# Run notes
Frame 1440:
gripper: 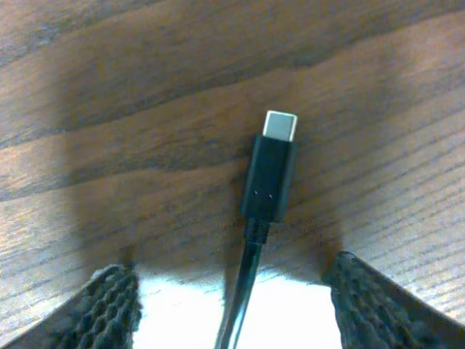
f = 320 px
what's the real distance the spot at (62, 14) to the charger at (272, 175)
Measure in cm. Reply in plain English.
It's about 7.2 cm.
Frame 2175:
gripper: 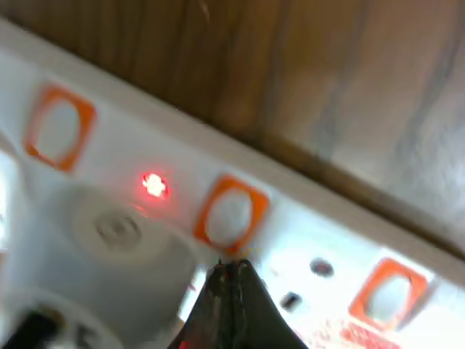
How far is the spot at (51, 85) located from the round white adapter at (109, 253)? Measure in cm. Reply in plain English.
I get 5.0 cm.
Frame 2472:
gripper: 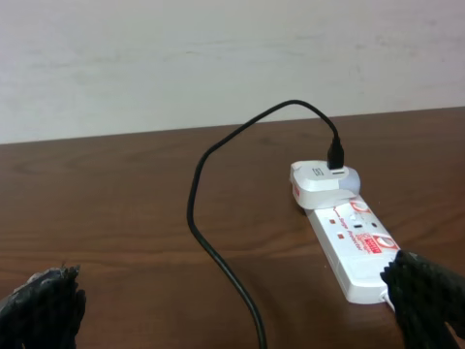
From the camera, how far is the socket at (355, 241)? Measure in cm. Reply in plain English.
Close to 30.2 cm.
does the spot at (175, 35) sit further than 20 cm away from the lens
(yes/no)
Yes
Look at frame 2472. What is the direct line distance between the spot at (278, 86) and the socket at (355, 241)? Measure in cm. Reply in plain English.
~36.6 cm
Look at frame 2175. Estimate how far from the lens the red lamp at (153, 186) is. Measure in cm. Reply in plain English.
I'd estimate 9.0 cm.
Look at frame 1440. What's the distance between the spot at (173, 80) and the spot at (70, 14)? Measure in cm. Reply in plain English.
Around 3.2 cm.
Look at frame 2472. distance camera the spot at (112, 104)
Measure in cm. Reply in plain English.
I'd say 57.9 cm.
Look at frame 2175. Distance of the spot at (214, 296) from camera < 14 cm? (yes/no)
Yes
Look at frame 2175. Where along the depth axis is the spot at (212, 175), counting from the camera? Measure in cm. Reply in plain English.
It's roughly 8.9 cm from the lens.
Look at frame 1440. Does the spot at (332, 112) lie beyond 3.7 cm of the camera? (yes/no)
Yes
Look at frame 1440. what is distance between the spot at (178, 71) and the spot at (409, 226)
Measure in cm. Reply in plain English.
They're about 8.3 cm apart.
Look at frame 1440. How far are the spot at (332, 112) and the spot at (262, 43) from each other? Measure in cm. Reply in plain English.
I'd say 2.8 cm.
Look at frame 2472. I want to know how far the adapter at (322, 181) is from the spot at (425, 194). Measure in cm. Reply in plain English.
I'd say 16.3 cm.
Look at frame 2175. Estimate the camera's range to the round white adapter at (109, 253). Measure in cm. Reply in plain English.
Roughly 6.7 cm.
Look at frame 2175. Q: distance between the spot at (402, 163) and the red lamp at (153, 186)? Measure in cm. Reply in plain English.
Roughly 7.6 cm.
